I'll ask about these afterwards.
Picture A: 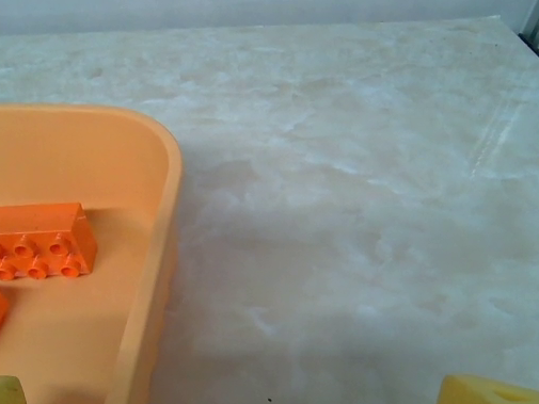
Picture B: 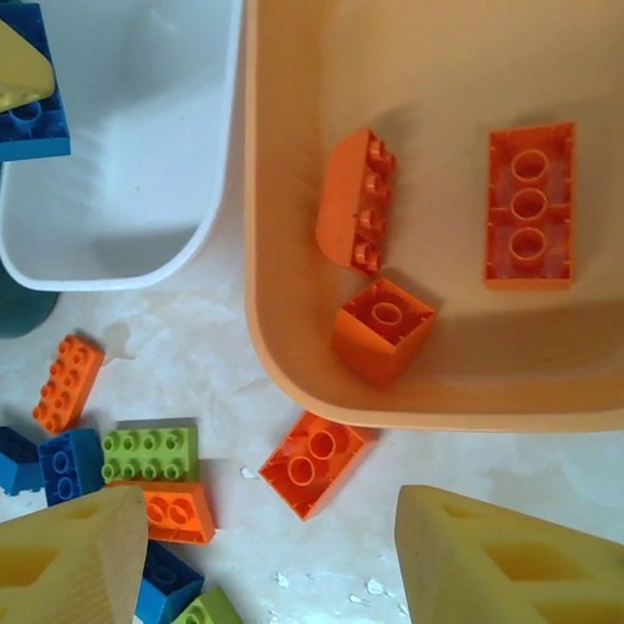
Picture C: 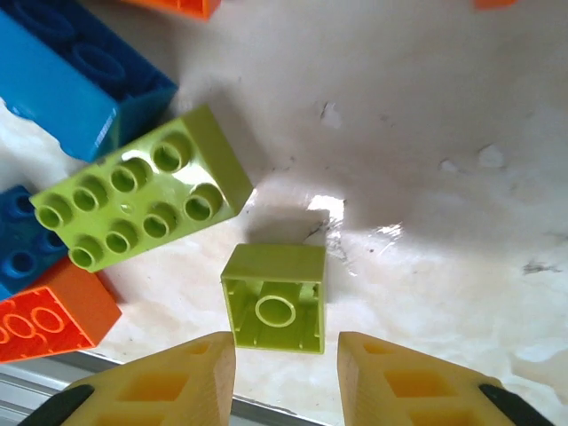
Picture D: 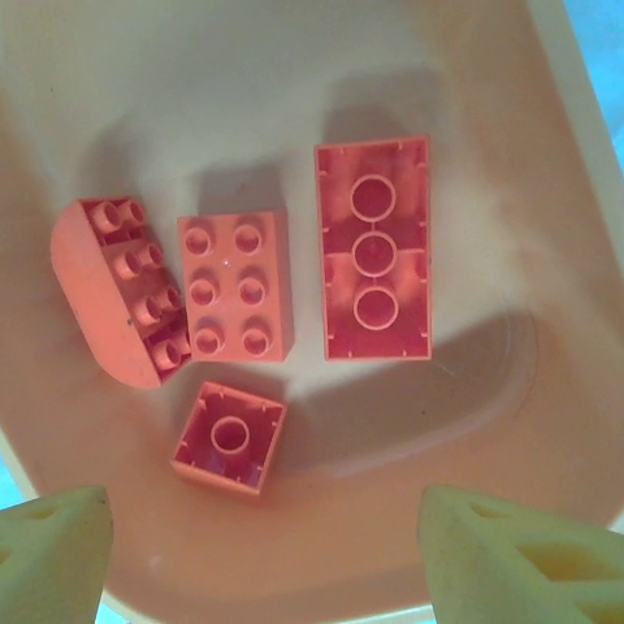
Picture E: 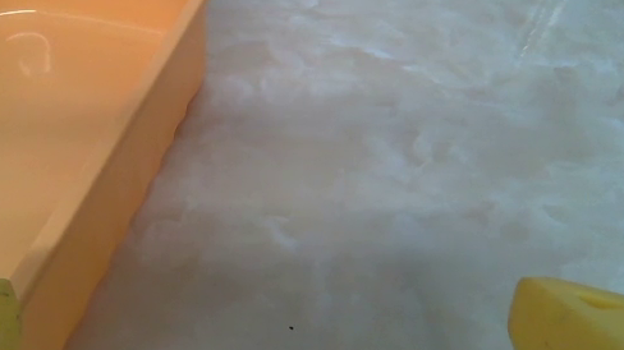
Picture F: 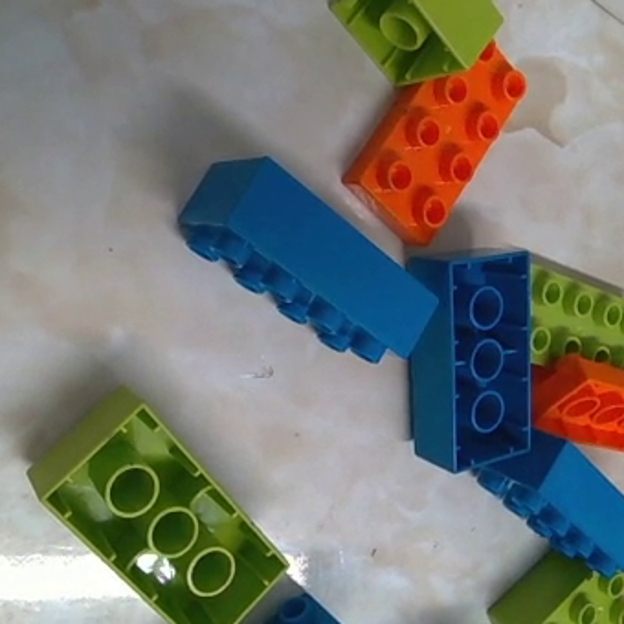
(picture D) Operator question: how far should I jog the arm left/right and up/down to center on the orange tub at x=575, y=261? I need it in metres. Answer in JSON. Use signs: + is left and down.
{"left_m": -0.073, "down_m": -0.033}
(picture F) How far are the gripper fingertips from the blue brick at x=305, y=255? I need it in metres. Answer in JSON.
{"estimate_m": 0.091}
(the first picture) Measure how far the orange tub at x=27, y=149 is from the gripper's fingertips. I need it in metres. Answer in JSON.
{"estimate_m": 0.174}
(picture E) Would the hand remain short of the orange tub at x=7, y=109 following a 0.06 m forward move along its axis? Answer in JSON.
{"estimate": true}
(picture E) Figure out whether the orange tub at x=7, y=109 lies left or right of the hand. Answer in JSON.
{"estimate": "left"}
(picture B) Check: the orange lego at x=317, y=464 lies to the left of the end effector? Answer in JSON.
{"estimate": false}
